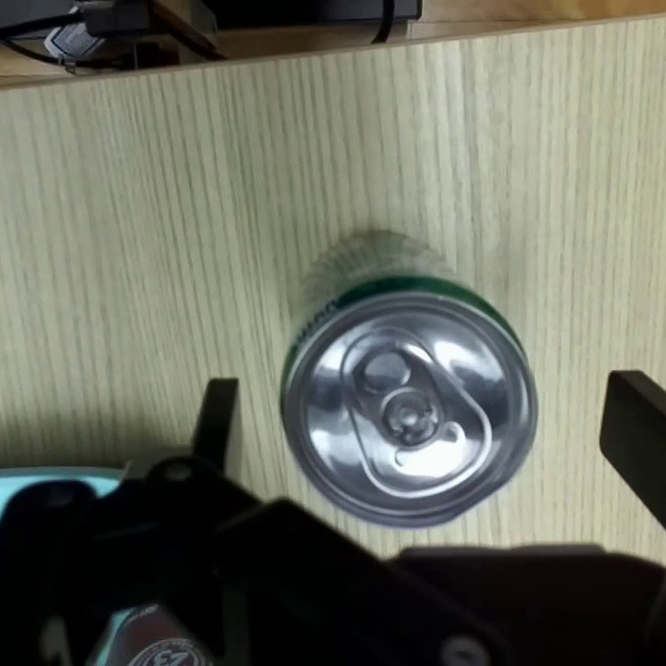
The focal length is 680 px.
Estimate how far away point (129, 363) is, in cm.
26.4
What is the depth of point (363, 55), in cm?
23.5
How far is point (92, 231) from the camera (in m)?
0.25
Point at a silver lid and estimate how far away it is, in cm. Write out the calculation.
Position in the image: (411, 391)
Opposite edges: (312, 477), (509, 334)
Size in pixels = sqrt((509 - 312)**2 + (477 - 334)**2) = 243 px
True size ~ 5.5 cm
Distance from the camera = focal length * true size / size in pixels = 680 * 5.5 / 243 = 15.4 cm
